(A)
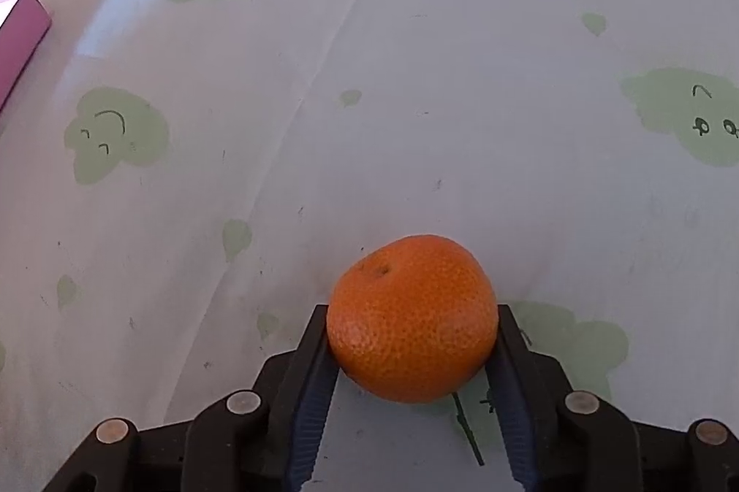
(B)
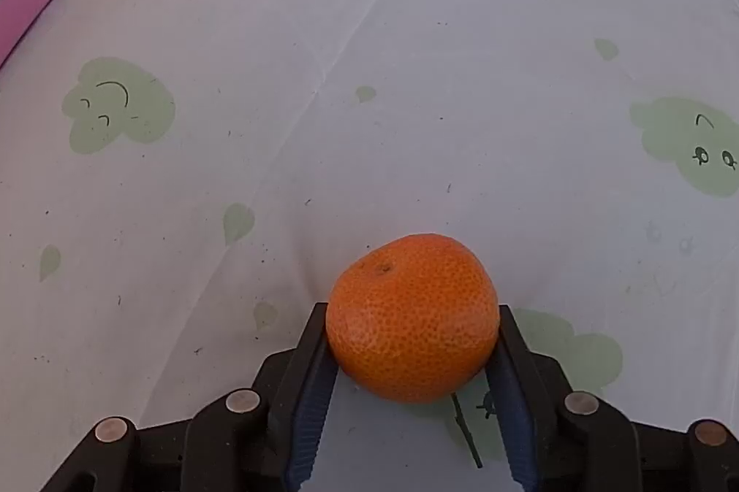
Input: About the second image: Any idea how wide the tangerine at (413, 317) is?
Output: 4.0 centimeters
